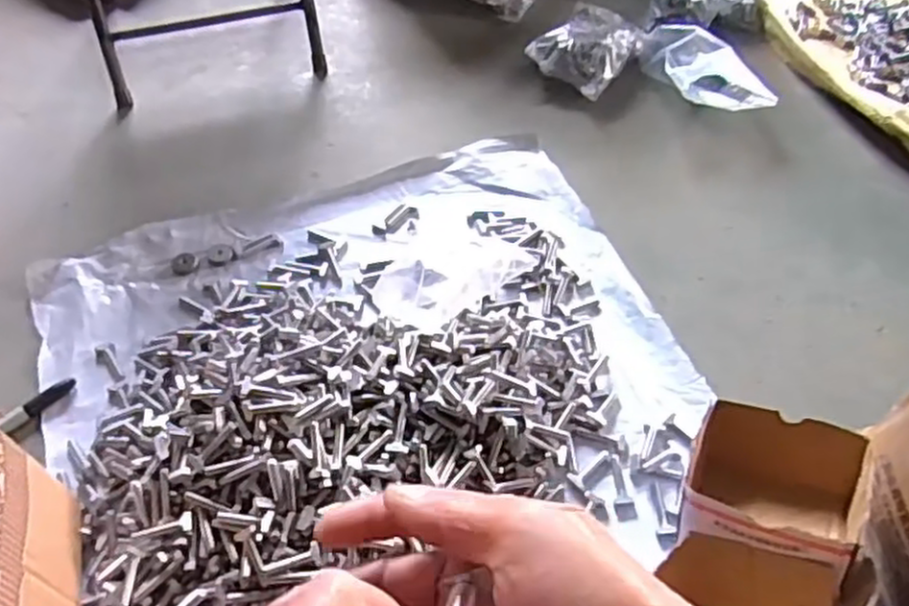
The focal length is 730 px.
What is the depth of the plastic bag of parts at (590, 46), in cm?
116.8
